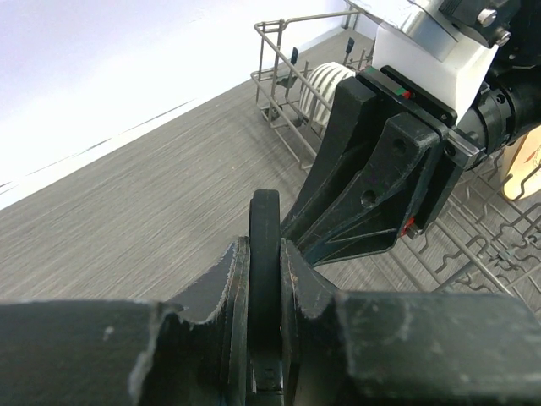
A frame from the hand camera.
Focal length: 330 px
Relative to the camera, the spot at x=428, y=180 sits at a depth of 176 millimeters.
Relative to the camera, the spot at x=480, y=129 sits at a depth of 182 millimeters.
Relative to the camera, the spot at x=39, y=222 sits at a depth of 406 millimeters.
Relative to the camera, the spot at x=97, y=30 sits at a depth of 423 millimeters.
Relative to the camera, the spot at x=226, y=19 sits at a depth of 570 millimeters.
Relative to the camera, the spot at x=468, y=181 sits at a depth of 501 millimeters.
